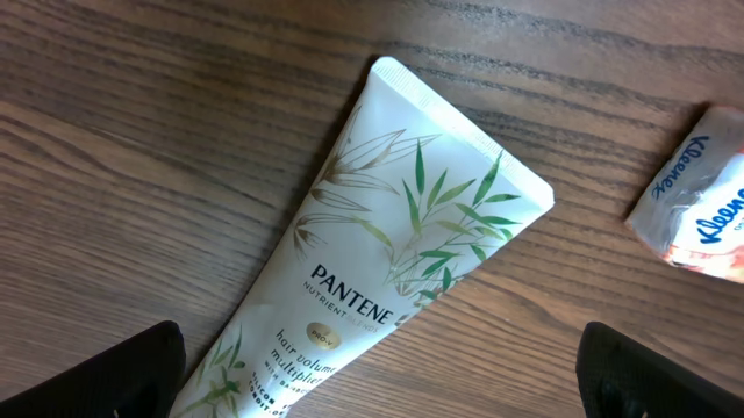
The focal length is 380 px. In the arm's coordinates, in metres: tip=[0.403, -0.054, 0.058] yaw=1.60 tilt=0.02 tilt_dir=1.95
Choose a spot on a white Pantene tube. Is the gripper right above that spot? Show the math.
White Pantene tube: pixel (424, 196)
Going straight down, the gripper lands at: (368, 271)
Error right in the image ≈ 0.019 m
Error up in the image ≈ 0.022 m
Image right, in the arm's axes = (cos(yaw), sin(yaw)) = (cos(1.60), sin(1.60)) = (-0.029, 1.000)
Image up, in the arm's axes = (-sin(yaw), cos(yaw)) = (-1.000, -0.029)
Move = error right × image right + error up × image up = 0.019 × (-0.029, 1.000) + 0.022 × (-1.000, -0.029) = (-0.023, 0.018) m
Target = tip + move = (0.403, -0.054) + (-0.023, 0.018) = (0.380, -0.036) m
Length of the move = √((-0.023)² + 0.018²) = 0.029 m
Lined up (within 0.02 m)? 0.029 ≥ 0.02, so no
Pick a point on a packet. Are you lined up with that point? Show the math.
Packet: pixel (686, 220)
Going straight down, the gripper lands at: (368, 271)
Error right in the image ≈ 0.107 m
Error up in the image ≈ 0.015 m
Image right, in the arm's axes = (cos(yaw), sin(yaw)) = (cos(1.60), sin(1.60)) = (-0.029, 1.000)
Image up, in the arm's axes = (-sin(yaw), cos(yaw)) = (-1.000, -0.029)
Move = error right × image right + error up × image up = 0.107 × (-0.029, 1.000) + 0.015 × (-1.000, -0.029) = (-0.018, 0.107) m
Target = tip + move = (0.403, -0.054) + (-0.018, 0.107) = (0.385, 0.053) m
Length of the move = √((-0.018)² + 0.107²) = 0.109 m
Lined up (within 0.02 m)? 0.109 ≥ 0.02, so no
